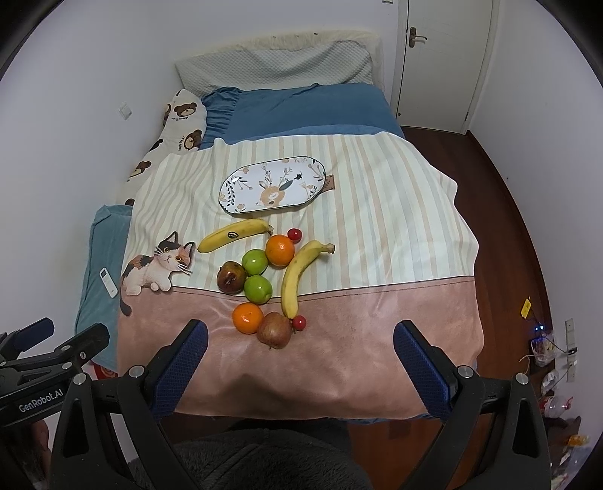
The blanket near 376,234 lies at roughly 0.44 m from the camera.
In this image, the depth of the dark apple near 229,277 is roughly 0.46 m.
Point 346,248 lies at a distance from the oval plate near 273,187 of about 0.26 m.
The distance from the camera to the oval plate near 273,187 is 0.57 m.
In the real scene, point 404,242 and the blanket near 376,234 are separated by 0.06 m, point to point.
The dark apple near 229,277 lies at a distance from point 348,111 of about 1.26 m.
